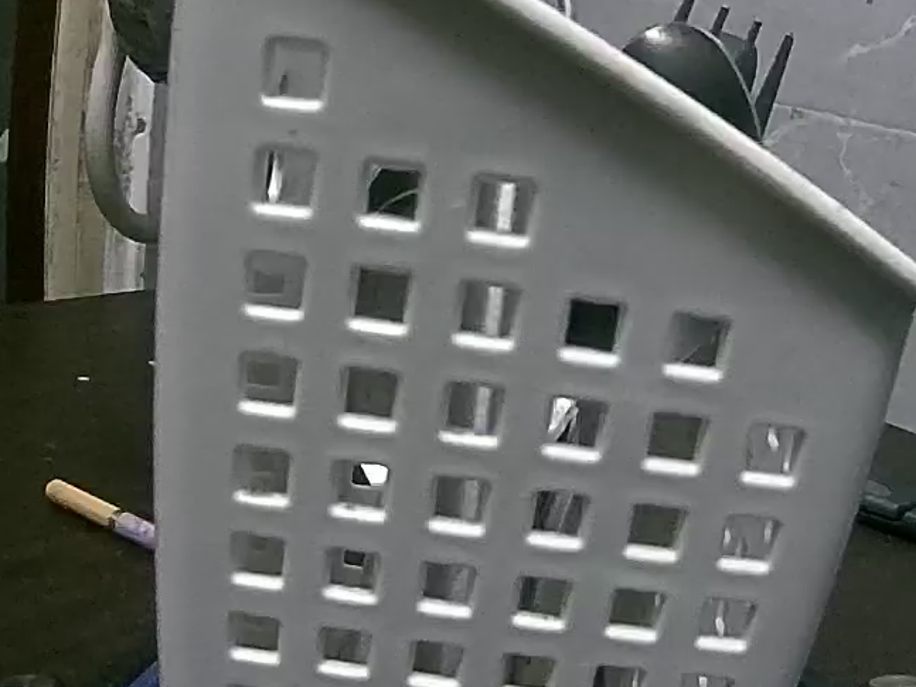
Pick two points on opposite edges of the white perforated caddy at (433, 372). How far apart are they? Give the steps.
True size: about 6.5 cm
Edge pixels: (155, 369), (896, 378)
Size in pixels = sqrt((896 - 155)^2 + (378 - 369)^2) = 741 px
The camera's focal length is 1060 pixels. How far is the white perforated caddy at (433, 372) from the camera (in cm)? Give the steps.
Depth = focal length * true size / size in pixels = 1060 * 6.5 / 741 = 9.3 cm
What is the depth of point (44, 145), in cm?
77.7
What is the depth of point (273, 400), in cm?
9.3
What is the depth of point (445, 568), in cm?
9.7
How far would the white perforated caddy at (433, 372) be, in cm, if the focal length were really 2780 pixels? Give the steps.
Depth = focal length * true size / size in pixels = 2780 * 6.5 / 741 = 24.4 cm
